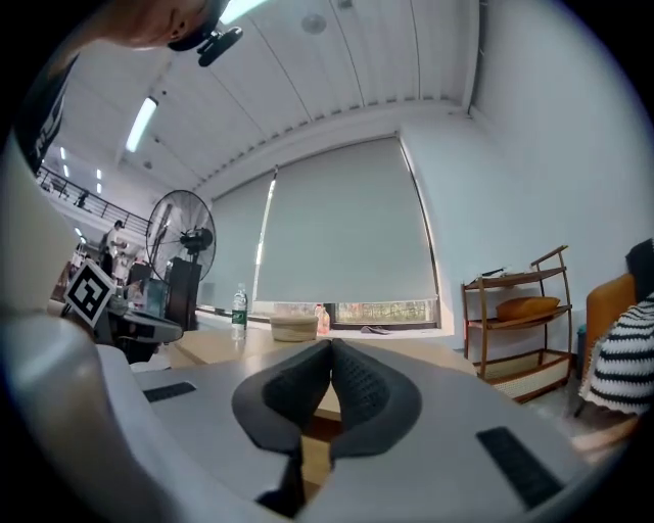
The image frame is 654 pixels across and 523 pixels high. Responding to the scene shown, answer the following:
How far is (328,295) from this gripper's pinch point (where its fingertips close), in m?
1.385

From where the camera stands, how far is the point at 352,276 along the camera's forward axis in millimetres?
1439

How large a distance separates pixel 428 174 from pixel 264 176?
2562 mm

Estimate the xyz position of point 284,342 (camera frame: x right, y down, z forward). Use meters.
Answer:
(-0.206, 0.358, 0.610)

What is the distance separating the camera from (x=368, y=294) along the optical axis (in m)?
1.343

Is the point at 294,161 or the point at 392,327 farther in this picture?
the point at 294,161

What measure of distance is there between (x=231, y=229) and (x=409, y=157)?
2.831 m

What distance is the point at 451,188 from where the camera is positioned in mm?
1108

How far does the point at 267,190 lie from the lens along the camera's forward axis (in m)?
2.284

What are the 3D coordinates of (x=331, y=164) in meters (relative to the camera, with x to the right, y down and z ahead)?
(-0.009, -1.324, 1.959)

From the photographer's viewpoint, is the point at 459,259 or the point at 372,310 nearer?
the point at 459,259

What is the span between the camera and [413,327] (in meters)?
1.224

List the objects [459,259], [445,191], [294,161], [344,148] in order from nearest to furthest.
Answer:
[459,259] → [445,191] → [344,148] → [294,161]

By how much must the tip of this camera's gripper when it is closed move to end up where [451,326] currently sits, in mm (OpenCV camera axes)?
(857, 422, 794)

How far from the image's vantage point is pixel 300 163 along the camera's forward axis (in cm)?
218.9

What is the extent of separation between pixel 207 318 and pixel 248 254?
1.063 metres

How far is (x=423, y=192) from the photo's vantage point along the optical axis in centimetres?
131.6

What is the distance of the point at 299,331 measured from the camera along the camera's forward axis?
2.067 feet

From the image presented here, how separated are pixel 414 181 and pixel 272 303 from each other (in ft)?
7.112

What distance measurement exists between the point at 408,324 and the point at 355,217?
1.176 m

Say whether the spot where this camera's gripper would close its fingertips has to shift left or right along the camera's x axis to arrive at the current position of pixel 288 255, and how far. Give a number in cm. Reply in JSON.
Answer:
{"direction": "left", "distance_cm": 49.4}

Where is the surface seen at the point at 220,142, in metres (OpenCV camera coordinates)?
(-2.042, -2.147, 2.051)

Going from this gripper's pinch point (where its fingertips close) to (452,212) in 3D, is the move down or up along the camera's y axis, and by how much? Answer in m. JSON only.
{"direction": "up", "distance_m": 0.438}

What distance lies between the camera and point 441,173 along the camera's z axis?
117.1 cm

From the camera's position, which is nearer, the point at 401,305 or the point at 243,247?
the point at 401,305

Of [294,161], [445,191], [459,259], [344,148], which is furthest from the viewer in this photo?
[294,161]

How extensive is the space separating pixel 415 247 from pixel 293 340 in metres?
1.251
